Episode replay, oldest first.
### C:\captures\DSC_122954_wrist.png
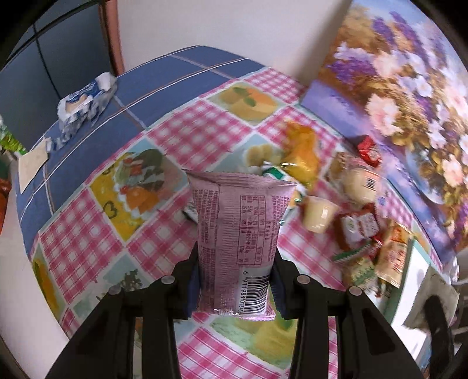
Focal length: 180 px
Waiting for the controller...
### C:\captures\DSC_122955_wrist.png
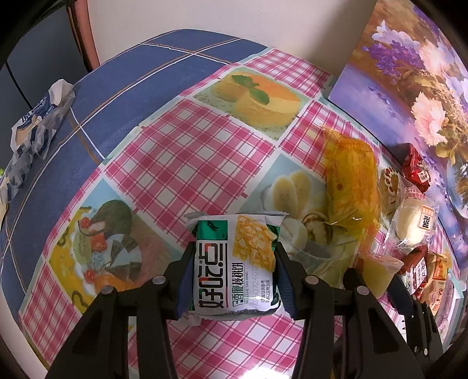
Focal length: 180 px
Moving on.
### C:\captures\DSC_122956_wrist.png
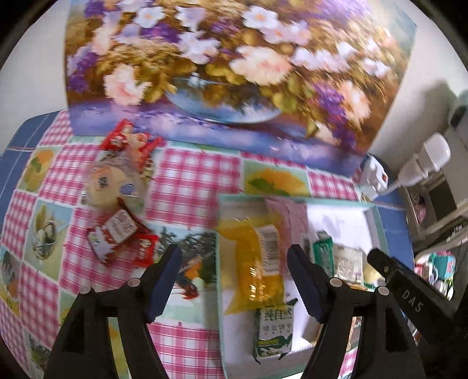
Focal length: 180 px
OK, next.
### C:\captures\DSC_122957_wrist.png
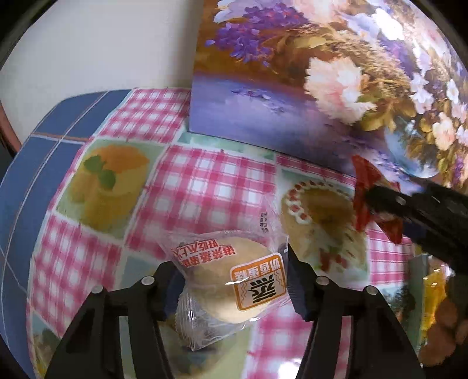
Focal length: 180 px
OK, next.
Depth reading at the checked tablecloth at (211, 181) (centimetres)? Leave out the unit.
17.2
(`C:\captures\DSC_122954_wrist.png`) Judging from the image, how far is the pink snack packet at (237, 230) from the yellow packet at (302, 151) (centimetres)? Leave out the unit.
16.6
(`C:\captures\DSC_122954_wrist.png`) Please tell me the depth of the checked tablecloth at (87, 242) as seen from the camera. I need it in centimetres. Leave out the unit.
17.1
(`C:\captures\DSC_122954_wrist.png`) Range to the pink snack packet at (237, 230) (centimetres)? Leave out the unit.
8.5
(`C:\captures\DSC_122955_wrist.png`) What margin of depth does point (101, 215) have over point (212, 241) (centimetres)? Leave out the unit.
2.6
